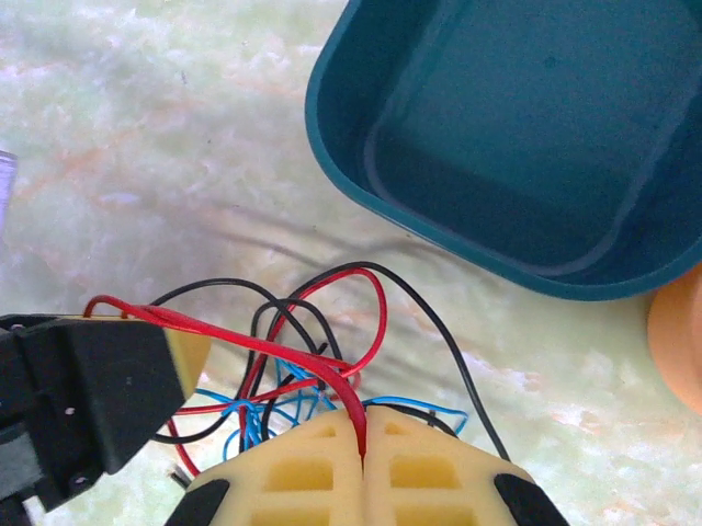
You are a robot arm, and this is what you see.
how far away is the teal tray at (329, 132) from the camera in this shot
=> 187mm.
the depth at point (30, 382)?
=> 129mm.
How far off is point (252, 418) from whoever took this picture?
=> 228mm.
